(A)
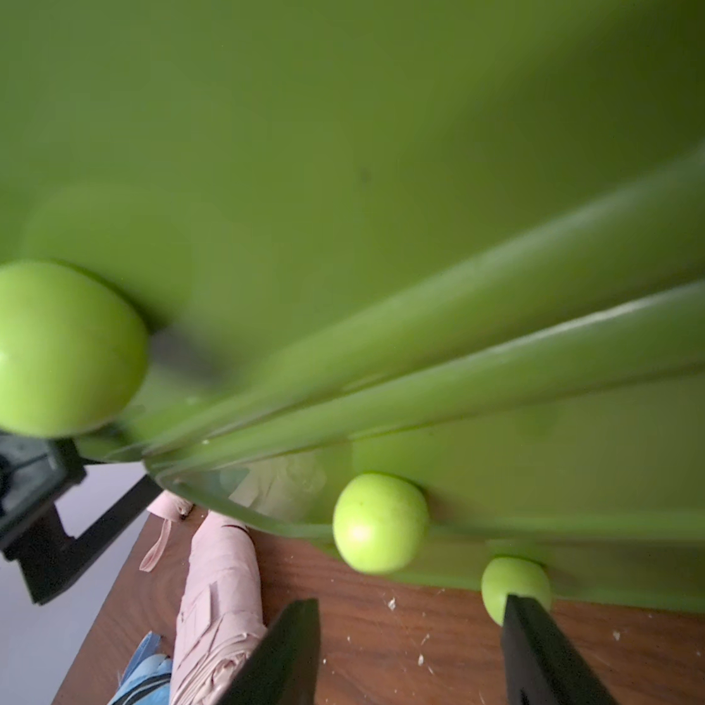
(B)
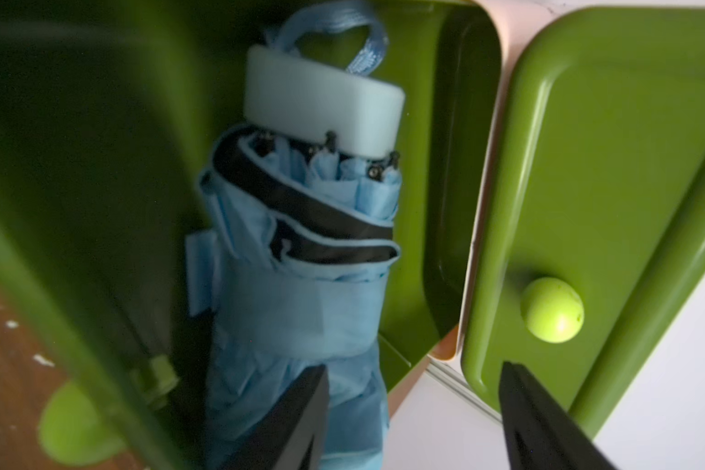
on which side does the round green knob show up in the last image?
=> right
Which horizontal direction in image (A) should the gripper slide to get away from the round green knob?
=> right
